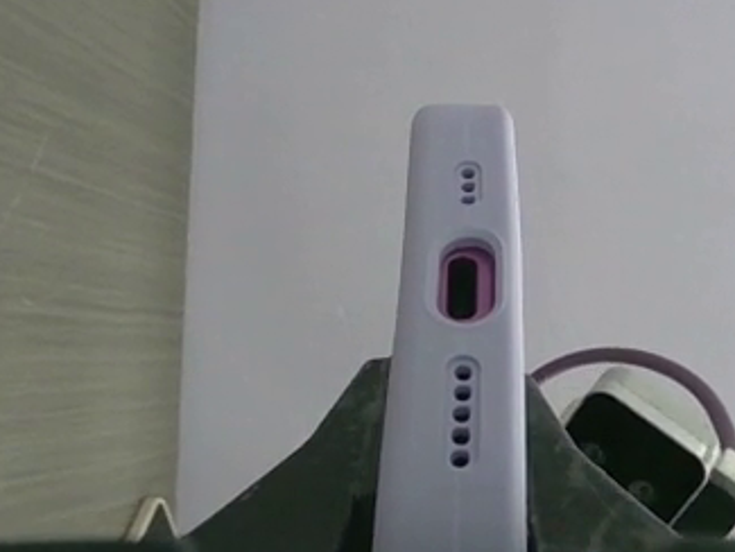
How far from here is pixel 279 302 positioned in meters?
0.875

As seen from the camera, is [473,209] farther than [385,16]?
No

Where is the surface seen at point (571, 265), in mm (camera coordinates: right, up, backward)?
(175, 9, -826)

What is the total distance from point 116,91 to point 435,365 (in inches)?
27.34

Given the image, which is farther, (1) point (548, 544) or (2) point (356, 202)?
(2) point (356, 202)

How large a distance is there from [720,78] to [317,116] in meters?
0.354

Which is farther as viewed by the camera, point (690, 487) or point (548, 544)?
point (690, 487)

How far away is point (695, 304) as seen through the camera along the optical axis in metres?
0.802

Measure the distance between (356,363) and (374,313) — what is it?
0.151 feet

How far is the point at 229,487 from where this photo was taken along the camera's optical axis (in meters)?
0.872

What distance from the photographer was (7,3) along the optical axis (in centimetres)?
61.0

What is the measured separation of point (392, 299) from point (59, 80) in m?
0.330

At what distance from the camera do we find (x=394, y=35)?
0.874 meters

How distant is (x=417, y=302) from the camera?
10.1 cm

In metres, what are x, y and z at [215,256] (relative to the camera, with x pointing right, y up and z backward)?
(-0.133, 0.017, -0.890)

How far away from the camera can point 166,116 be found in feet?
2.716

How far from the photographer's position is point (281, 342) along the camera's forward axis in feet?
2.860

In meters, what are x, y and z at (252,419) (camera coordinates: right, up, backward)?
(-0.099, -0.126, -0.872)

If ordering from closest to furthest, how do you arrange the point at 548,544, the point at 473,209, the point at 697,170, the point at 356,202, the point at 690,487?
the point at 548,544 → the point at 473,209 → the point at 690,487 → the point at 697,170 → the point at 356,202

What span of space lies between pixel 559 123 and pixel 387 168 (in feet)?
0.510

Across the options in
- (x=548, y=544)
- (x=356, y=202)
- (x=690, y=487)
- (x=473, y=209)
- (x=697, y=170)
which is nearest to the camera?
(x=548, y=544)

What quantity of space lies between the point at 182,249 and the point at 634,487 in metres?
0.633

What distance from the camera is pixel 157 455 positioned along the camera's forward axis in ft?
2.677
